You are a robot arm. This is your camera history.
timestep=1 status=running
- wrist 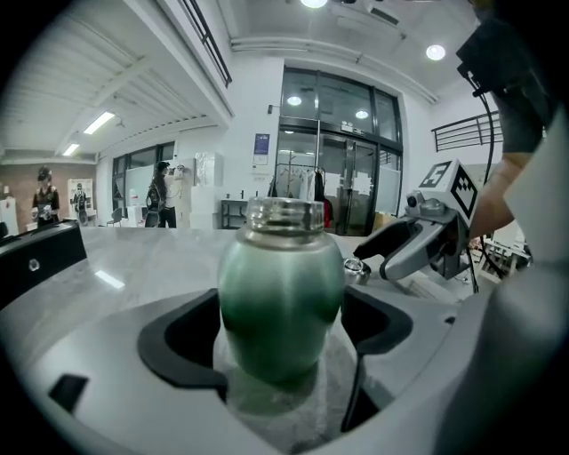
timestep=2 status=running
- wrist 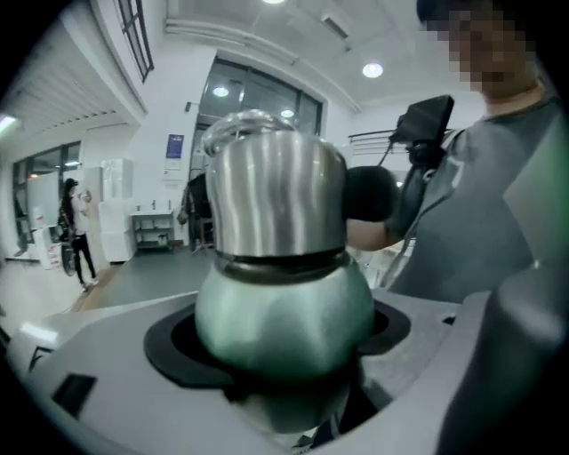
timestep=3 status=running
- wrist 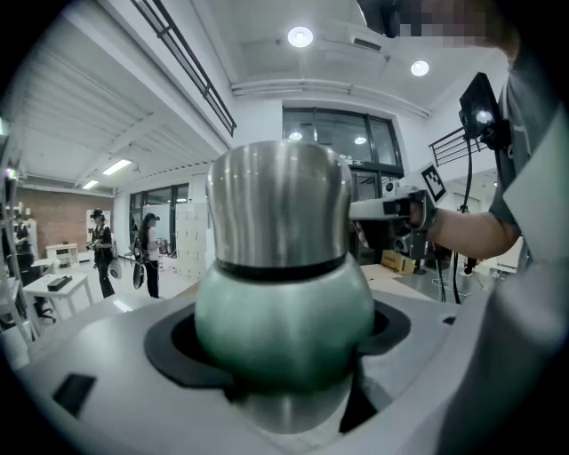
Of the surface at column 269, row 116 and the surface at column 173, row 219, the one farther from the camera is the surface at column 173, row 219.
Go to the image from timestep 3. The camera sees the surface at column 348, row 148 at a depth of three hundred twenty-five centimetres.
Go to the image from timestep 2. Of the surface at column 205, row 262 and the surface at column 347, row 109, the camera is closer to the surface at column 205, row 262.
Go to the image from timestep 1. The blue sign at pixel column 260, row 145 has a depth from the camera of two hundred fifty-six centimetres.
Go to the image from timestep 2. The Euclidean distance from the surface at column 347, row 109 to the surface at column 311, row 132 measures two hundred three centimetres.
